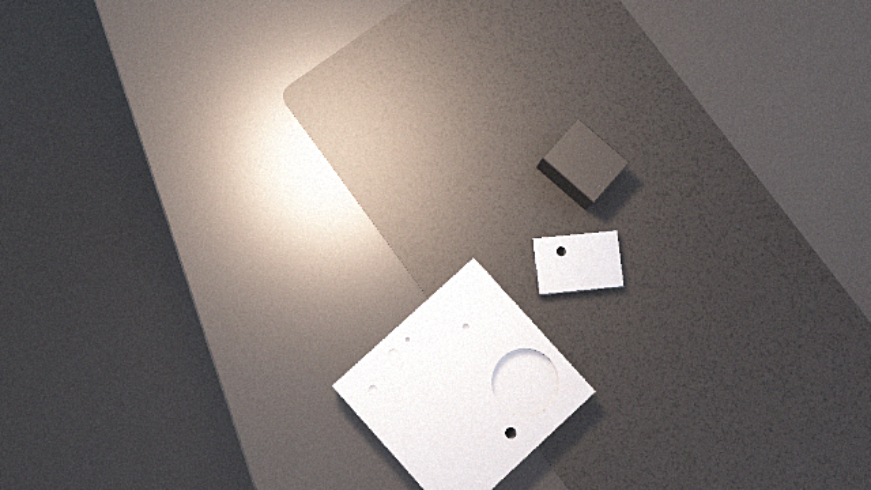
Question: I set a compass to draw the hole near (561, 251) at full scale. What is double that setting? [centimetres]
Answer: 0.8

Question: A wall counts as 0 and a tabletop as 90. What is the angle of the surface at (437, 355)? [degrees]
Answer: 90

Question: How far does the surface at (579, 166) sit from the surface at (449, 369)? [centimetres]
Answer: 18.4

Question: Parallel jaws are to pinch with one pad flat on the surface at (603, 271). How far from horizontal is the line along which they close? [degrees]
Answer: 90

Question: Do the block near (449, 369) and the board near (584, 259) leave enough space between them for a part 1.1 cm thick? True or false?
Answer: True

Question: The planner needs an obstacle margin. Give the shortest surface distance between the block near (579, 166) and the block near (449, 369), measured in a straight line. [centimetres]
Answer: 9.2

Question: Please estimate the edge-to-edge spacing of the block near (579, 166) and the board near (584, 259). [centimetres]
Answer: 2.0

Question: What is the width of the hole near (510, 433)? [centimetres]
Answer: 0.9

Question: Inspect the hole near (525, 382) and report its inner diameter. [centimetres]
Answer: 5.2

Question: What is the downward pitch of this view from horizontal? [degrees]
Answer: 83

